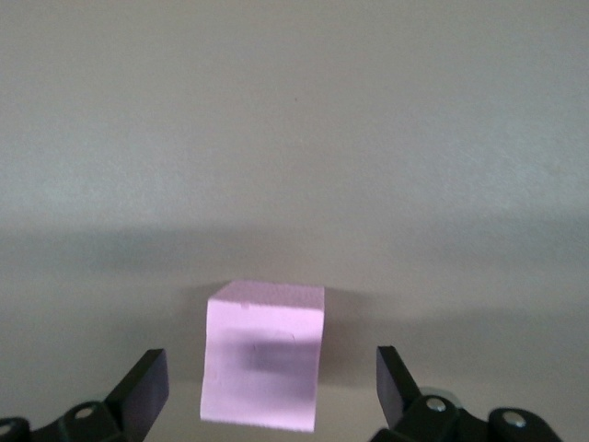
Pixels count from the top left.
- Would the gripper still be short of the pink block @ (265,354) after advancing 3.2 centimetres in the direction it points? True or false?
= false
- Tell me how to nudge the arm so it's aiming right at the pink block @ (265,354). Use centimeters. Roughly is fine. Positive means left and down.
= [+0, +1]
